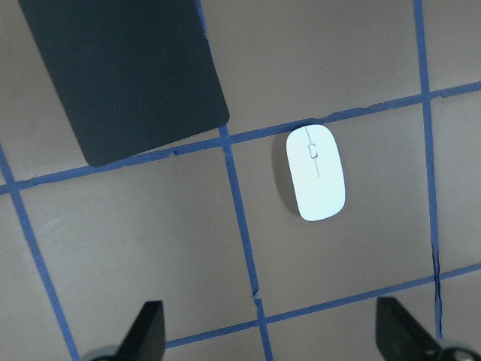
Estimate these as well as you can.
Query: How do I reposition the tool tip sideways and up or down so it's aimed at the white mouse?
A) left: 66 mm and down: 62 mm B) right: 66 mm and up: 62 mm C) left: 66 mm and up: 62 mm D) right: 66 mm and down: 62 mm
Result: B
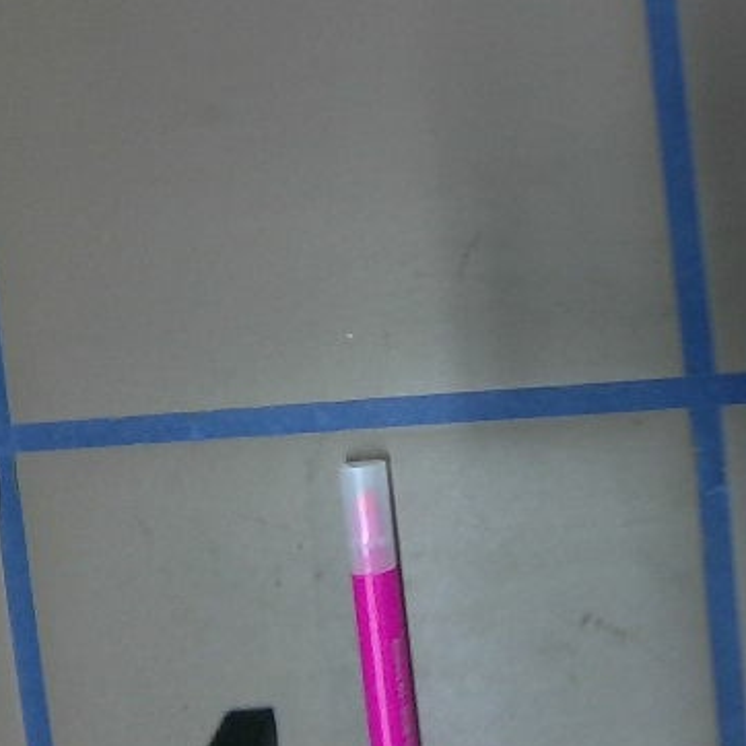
Query: How do I reposition the tool tip sideways and up or down so it's aimed at the magenta pen?
A) right: 54 mm and up: 1 mm B) left: 54 mm and up: 1 mm
Result: B
